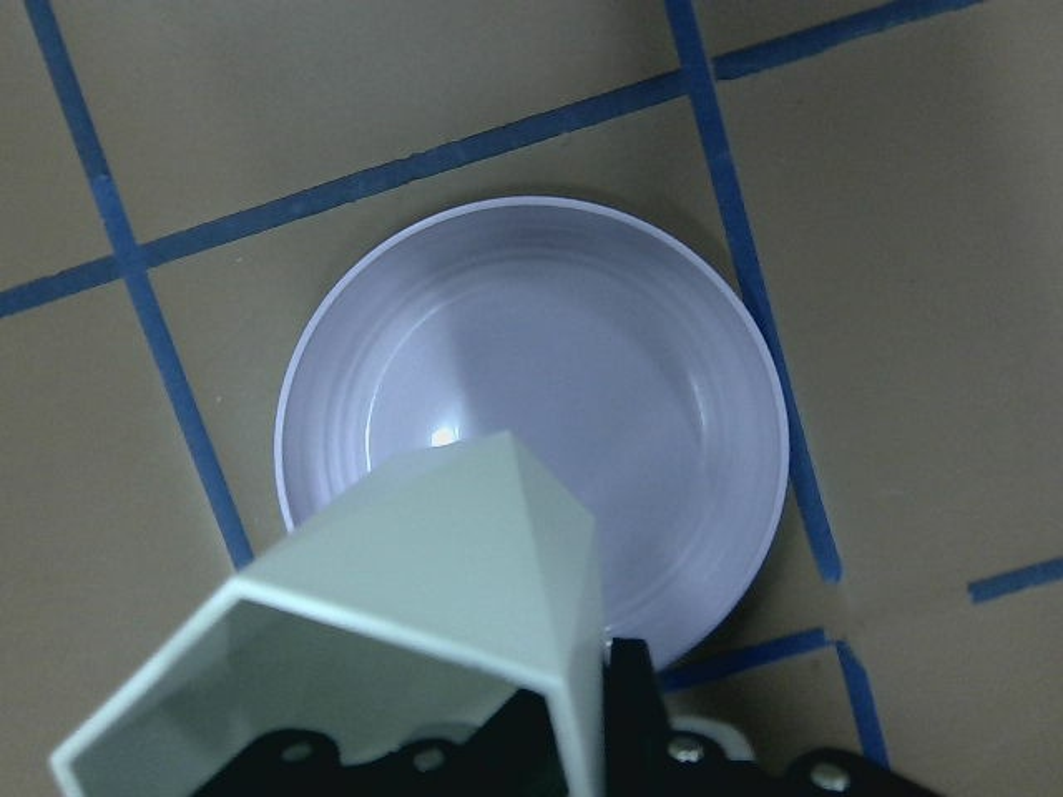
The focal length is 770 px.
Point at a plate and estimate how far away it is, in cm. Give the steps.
Location: (552, 319)
Edge pixels: (313, 318), (783, 491)
Apparent size = √((783 − 313)² + (491 − 318)²) = 501 px
True size ≈ 19.3 cm
Distance = focal length × true size ÷ apparent size = 770 × 19.3 ÷ 501 = 29.7 cm
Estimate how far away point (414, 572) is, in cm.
16.7
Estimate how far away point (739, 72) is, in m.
0.30
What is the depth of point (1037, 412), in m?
0.32
